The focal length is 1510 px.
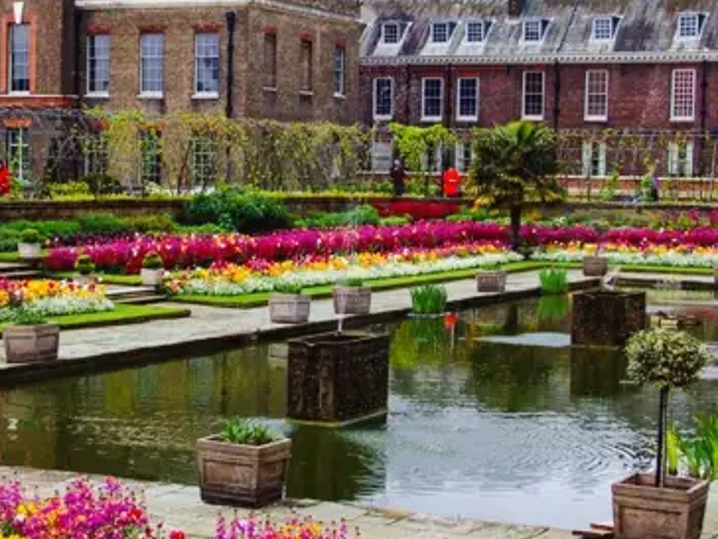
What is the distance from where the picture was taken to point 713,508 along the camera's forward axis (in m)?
10.1

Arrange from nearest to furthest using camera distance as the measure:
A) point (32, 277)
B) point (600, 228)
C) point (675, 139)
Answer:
point (32, 277) < point (600, 228) < point (675, 139)

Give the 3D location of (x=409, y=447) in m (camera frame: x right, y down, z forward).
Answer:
(0.42, 1.50, 12.87)

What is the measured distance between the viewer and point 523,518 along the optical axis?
33.8 ft

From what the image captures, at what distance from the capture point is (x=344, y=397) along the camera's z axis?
1387 cm

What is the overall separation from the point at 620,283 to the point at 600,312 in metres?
10.3

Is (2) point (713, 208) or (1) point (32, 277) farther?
(2) point (713, 208)

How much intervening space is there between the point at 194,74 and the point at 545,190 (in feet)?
48.3

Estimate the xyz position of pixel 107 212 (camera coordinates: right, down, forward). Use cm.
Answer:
(-562, -128, 3370)

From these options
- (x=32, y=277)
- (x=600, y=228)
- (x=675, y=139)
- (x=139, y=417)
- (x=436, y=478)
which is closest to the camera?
(x=436, y=478)

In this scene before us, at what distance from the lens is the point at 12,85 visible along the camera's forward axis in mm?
45869

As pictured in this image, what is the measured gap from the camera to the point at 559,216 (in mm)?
43871

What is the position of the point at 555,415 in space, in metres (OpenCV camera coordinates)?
(1.88, 1.40, 14.63)

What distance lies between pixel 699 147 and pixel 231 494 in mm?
45145

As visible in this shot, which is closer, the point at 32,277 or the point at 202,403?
the point at 202,403

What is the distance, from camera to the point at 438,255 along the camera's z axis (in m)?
31.7

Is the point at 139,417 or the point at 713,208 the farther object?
the point at 713,208

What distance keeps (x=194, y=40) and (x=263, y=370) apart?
27915 millimetres

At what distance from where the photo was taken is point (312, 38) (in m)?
46.9

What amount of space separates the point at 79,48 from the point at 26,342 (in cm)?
3062

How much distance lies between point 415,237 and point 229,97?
12.3 metres

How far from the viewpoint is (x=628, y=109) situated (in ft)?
178

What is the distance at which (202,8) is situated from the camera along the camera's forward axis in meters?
43.5
